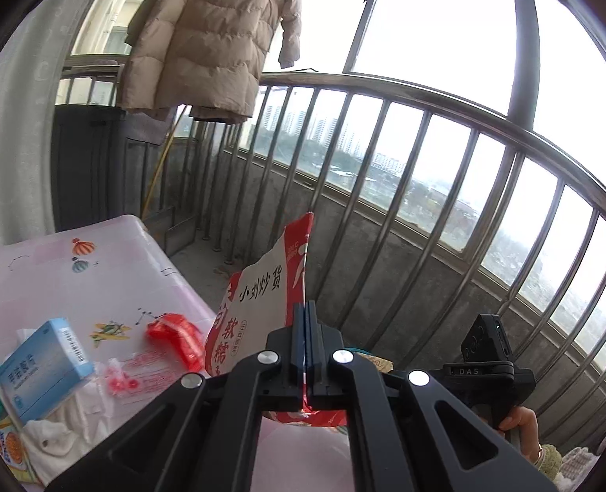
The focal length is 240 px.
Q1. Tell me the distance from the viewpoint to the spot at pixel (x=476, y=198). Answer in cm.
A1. 65.1

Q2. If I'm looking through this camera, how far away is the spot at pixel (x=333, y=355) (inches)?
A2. 3.0

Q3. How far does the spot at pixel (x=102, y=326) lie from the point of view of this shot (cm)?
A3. 24.8

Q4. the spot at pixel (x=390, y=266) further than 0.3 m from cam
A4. yes

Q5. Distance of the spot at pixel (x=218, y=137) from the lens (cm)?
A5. 128.6

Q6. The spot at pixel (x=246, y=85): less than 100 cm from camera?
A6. yes

